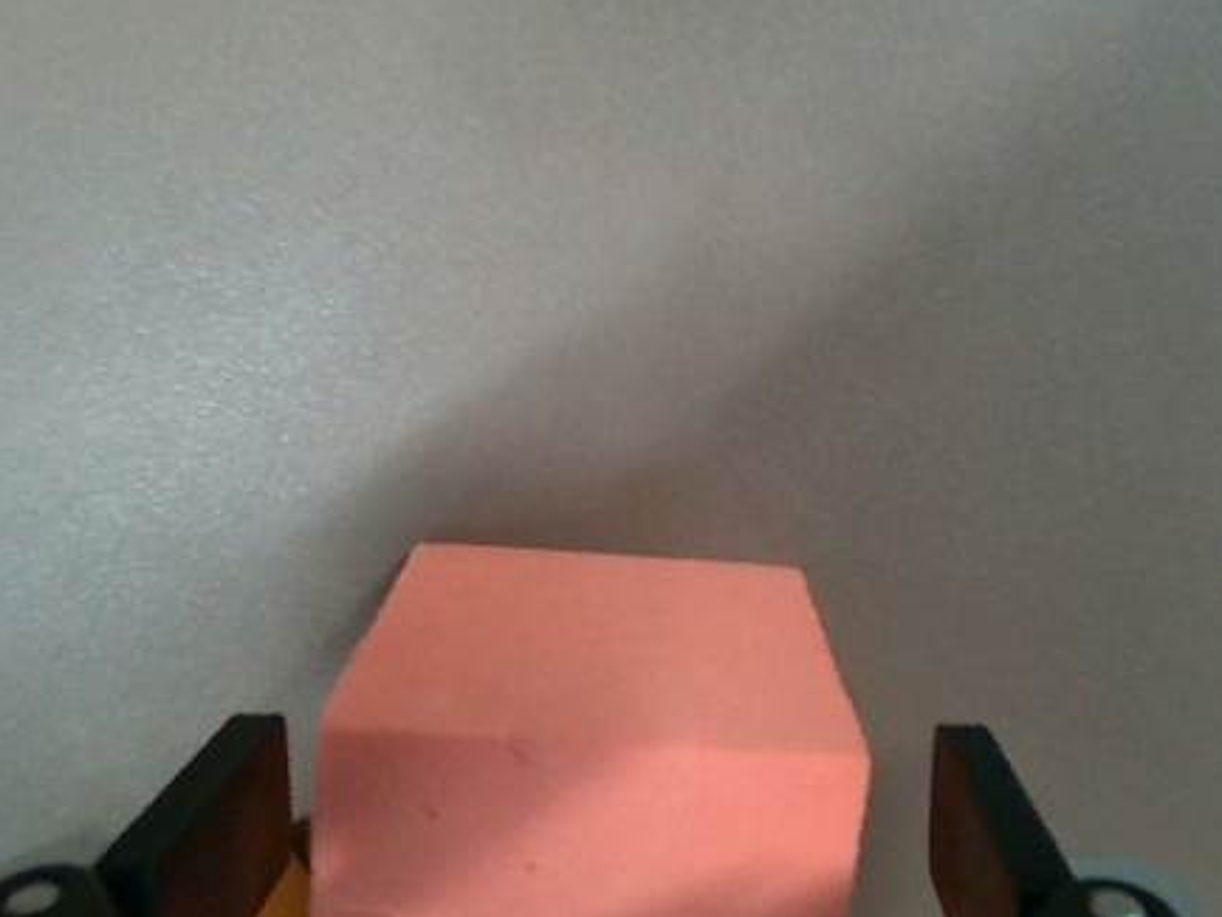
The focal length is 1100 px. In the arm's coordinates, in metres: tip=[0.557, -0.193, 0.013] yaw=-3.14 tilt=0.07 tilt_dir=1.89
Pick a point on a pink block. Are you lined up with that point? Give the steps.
Pink block: pixel (594, 771)
Spot straight below the gripper: (611, 781)
Offset right in the picture: about 0.000 m
Offset up in the picture: about 0.025 m
Picture right, in the arm's axes = (cos(yaw), sin(yaw)) = (cos(-3.14), sin(-3.14)) = (-1.000, -0.002)
Picture up, in the arm's axes = (-sin(yaw), cos(yaw)) = (0.002, -1.000)
Move = offset right * picture right + offset up * picture up = 0.000 * (-1.000, -0.002) + 0.025 * (0.002, -1.000) = (0.000, -0.025) m
Goal = tip + move = (0.557, -0.193) + (0.000, -0.025) = (0.557, -0.218) m
Distance to move = sqrt(0.000^2 + (-0.025)^2) = 0.025 m
Lined up (within 0.02 m)? 0.025 >= 0.02, so no
